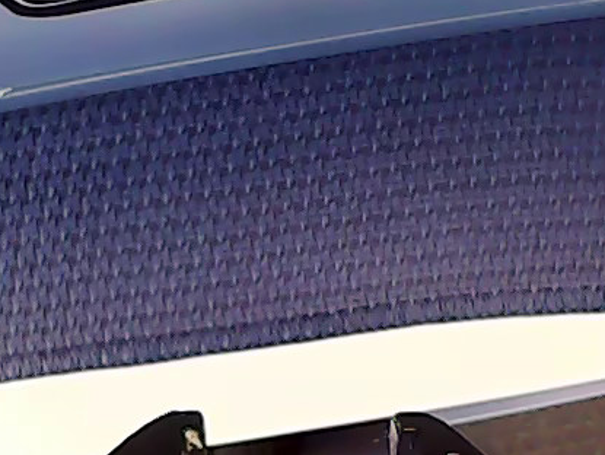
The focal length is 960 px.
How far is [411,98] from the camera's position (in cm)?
31.4

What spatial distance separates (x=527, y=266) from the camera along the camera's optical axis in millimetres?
318

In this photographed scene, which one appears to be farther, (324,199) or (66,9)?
(324,199)

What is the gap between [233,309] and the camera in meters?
0.320

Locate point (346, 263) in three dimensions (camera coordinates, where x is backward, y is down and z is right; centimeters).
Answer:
(-31.9, 1.2, 1.5)

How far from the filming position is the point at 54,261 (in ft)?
1.048

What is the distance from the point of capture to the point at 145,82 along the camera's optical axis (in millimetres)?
313

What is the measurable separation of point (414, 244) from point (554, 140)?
58 millimetres

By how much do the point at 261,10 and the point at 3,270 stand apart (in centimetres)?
12.8

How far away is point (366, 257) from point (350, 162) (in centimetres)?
3.2

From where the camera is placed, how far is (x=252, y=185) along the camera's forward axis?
0.316m

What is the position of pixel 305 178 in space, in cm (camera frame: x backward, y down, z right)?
(-31.6, -1.6, 0.1)

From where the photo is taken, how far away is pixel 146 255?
31.9 cm

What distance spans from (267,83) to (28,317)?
0.113m

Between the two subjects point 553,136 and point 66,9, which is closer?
point 66,9

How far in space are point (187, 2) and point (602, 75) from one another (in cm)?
14.4

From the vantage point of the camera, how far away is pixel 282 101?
31.5 centimetres

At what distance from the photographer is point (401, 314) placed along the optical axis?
0.319 metres

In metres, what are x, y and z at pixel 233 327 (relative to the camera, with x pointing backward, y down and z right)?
(-0.319, 0.033, -0.023)

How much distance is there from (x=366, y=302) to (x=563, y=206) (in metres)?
0.073

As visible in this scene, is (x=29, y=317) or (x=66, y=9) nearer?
(x=66, y=9)
